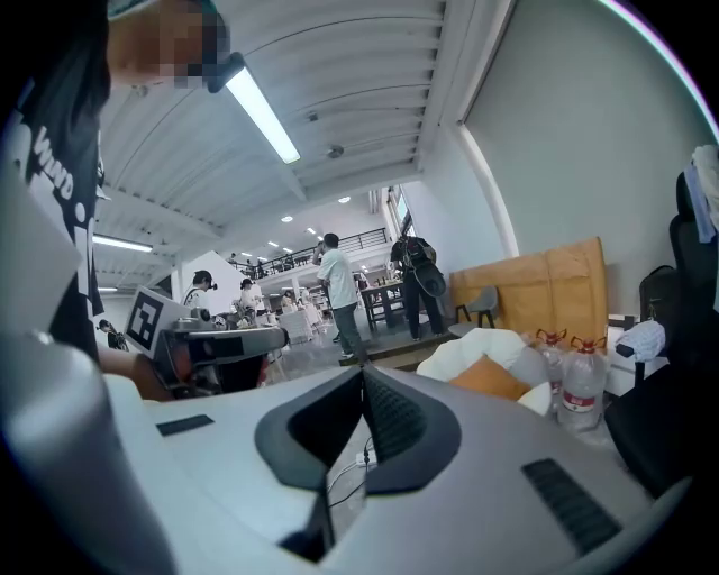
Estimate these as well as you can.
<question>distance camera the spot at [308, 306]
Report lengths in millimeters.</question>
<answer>3603 millimeters</answer>
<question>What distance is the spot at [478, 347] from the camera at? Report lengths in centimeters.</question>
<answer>100.5 centimeters</answer>
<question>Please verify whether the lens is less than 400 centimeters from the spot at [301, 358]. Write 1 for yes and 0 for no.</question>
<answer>1</answer>
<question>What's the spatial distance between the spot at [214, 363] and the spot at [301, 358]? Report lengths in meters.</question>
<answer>2.797 meters</answer>
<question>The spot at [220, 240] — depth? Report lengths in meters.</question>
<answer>2.680 meters</answer>
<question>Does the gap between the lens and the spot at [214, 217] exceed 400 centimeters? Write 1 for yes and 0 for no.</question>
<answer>0</answer>
